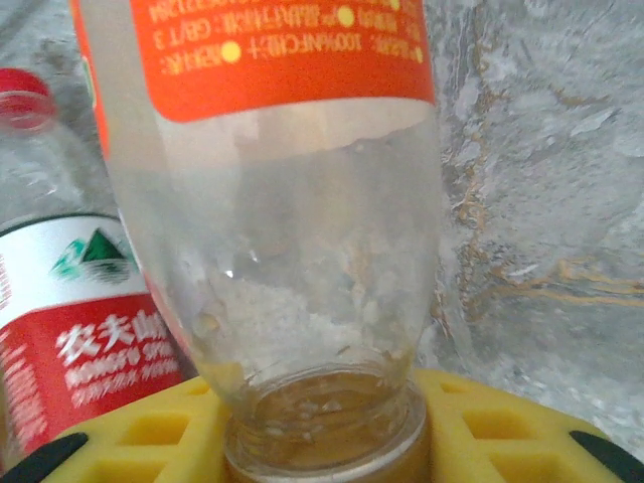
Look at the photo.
How much is the distance from the red-and-white labelled bottle near (75, 333) to the orange-labelled bottle near (273, 231) in cm? Just the number.
13.9
how far away is the red-and-white labelled bottle near (75, 333) from the camera in this shot
(in cm) Just the number.
15.2
Could you estimate how far the point at (410, 238) is from the camera in cm? Just the number.
6.1
Any idea how far the point at (410, 238) is from the point at (225, 456) in cm? Just the number.
4.9
